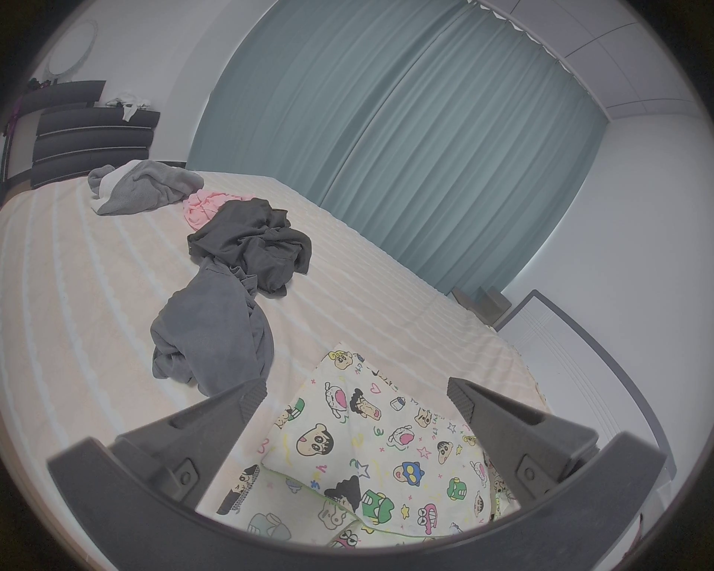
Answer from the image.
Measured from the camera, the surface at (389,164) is 124.3 cm away.
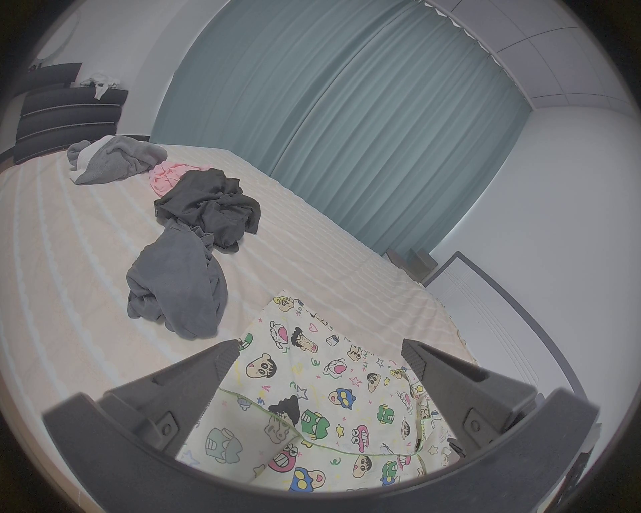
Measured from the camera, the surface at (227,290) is 28.0 cm away.
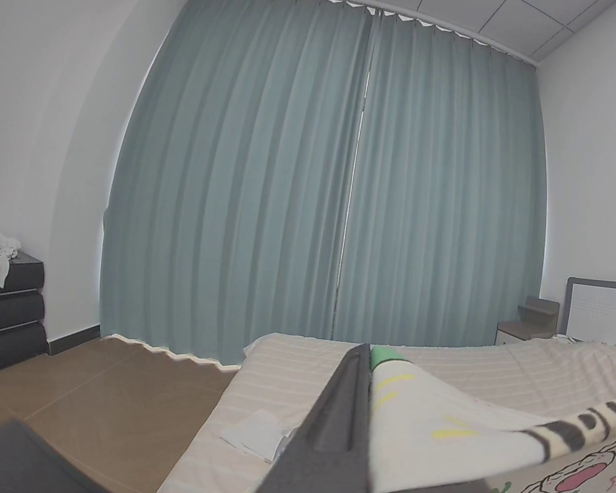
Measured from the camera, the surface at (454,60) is 153.7 cm away.
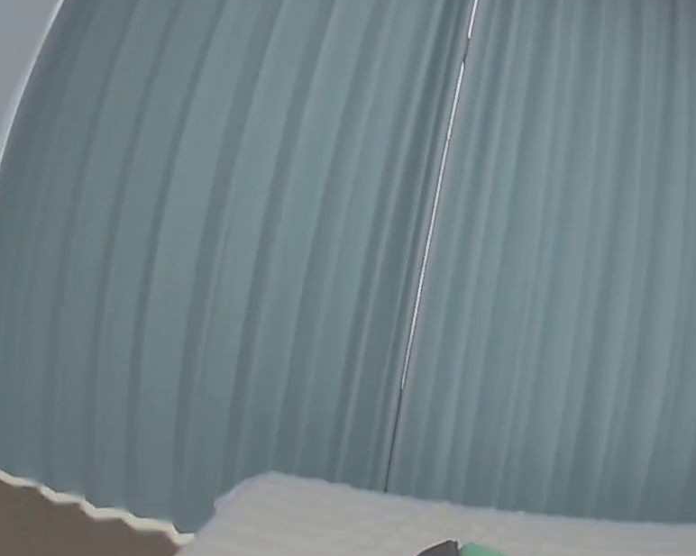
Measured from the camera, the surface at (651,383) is 141.1 cm away.
